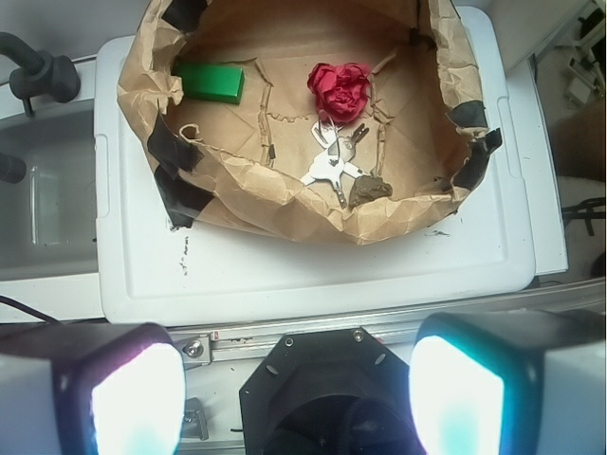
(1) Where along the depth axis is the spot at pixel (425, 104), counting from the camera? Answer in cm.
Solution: That's 29.3 centimetres.
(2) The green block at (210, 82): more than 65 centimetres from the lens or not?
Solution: No.
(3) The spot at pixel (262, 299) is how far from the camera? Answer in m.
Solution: It's about 0.293 metres away.
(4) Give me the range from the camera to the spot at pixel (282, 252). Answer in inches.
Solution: It's 11.7 inches away.
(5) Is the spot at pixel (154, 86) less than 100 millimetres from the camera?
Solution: No.
